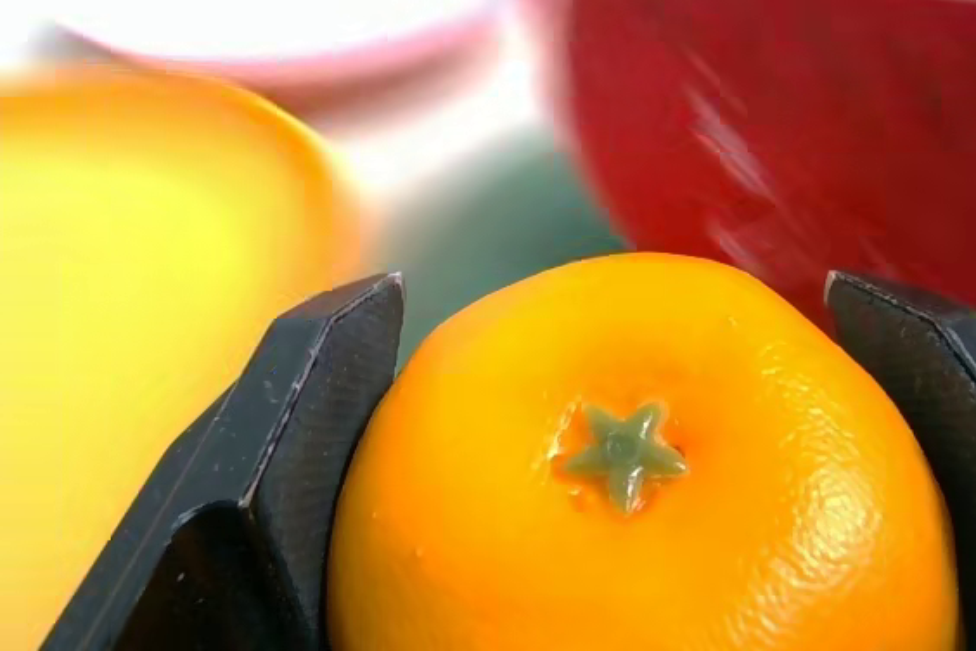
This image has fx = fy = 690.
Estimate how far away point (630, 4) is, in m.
0.150
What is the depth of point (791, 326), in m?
0.078
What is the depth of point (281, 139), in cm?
21.1
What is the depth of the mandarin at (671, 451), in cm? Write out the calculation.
Physical span: about 5.9 cm
Endpoints: (357, 451), (919, 451)
Span in the image = 919 - 357 = 562 px
Distance = focal length * physical span / span in the image = 690 * 5.9 / 562 = 7.2 cm
